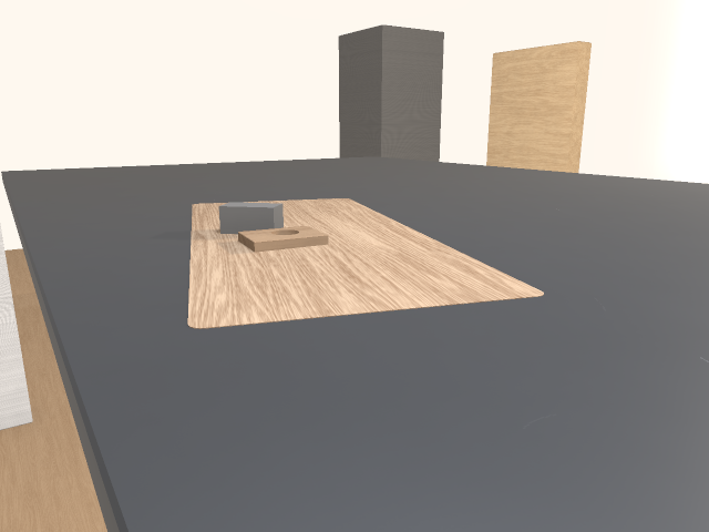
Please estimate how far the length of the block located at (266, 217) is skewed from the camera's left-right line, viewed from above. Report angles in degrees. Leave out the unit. 11
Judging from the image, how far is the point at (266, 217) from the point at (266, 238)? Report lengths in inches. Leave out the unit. 3
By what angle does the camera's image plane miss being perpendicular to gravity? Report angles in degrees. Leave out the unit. 76
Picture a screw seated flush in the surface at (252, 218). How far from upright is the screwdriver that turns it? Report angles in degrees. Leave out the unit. 90
